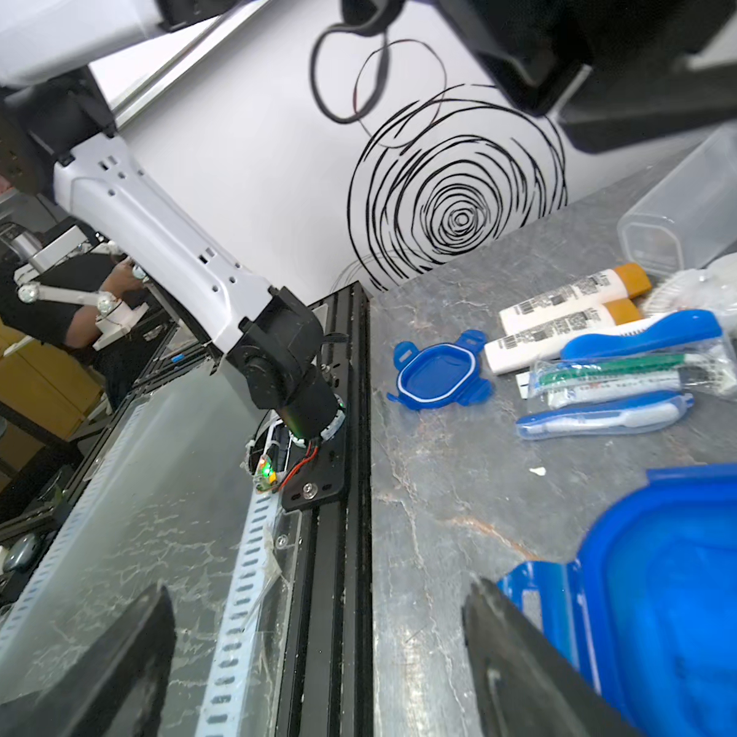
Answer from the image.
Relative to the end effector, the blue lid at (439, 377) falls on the right.
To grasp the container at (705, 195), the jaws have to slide right.
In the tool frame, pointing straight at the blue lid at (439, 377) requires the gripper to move down.
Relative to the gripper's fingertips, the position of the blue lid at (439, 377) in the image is higher.
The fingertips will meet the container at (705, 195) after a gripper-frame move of 32.1 centimetres to the right, 5.4 centimetres up and 30.8 centimetres forward.
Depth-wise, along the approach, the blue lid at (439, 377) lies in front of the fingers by 31.6 centimetres.
